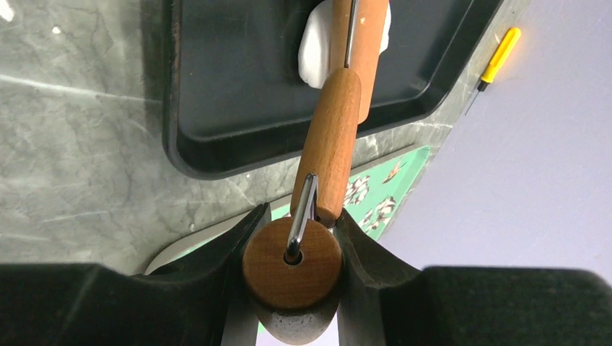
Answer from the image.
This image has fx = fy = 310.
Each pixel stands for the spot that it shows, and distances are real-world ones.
Euclidean pixel 418,163–pixel 422,177	14.5 cm
distant one of pixel 422,177, pixel 390,143	pixel 422,177
farther one between pixel 465,156 and pixel 263,112	pixel 465,156
depth reading for pixel 480,223	59.5 cm
measured depth of pixel 418,163	52.6 cm
pixel 453,184 camera range	61.5 cm
